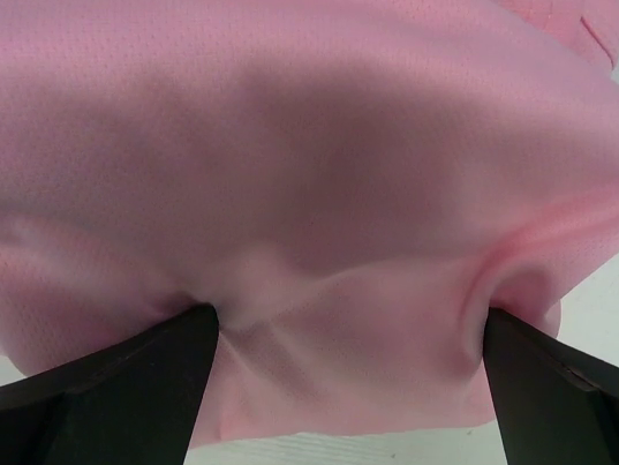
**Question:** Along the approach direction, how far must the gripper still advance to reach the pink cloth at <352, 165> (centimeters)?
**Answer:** Roughly 0.8 cm

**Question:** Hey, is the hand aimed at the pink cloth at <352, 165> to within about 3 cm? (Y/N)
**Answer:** N

